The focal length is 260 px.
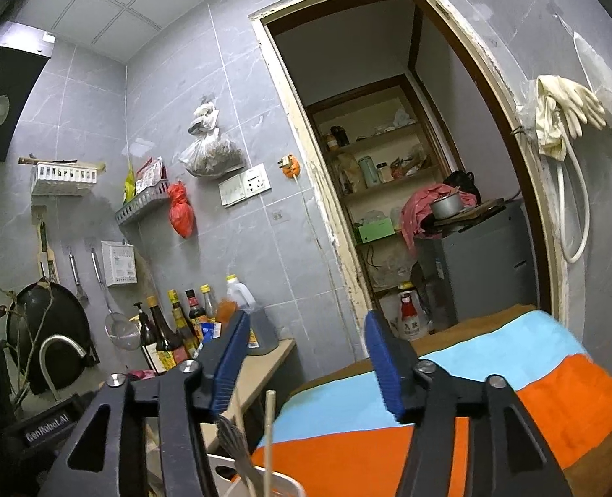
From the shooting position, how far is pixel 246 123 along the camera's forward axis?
2.497 ft

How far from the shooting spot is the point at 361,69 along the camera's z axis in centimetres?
170.0

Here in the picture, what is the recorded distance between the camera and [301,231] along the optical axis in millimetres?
751

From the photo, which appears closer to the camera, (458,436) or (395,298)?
(458,436)

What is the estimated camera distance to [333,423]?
30.7cm

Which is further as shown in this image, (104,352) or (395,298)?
(395,298)

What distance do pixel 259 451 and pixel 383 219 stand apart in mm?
1726

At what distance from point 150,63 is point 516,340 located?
1.666 meters

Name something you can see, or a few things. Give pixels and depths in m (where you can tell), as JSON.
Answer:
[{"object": "wooden chopstick", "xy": [268, 438]}, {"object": "holder", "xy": [288, 486]}, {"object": "metal utensil", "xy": [231, 435], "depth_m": 0.144}]

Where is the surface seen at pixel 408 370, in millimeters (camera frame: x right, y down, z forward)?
(38, 45, 81)

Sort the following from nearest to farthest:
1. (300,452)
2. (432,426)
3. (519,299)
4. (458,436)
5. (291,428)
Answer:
(432,426) < (458,436) < (300,452) < (291,428) < (519,299)

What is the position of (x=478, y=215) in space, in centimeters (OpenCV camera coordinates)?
(78.6, -15.3, 98.1)

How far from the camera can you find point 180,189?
797 mm

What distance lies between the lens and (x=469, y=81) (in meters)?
0.896

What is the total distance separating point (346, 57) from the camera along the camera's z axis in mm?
1495

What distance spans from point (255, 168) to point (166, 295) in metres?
0.605

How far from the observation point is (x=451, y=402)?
6.1 cm

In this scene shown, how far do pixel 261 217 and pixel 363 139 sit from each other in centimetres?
146.7
